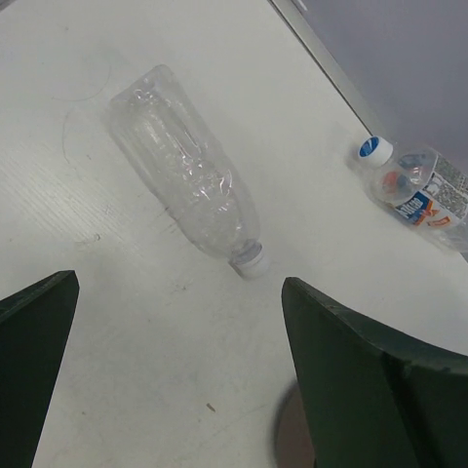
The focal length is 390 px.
TCP to the bottle @ [168, 143] along tool axis = 8.8 in
the bottle @ [168, 143] side-to-side offset = 0.8 in to the left
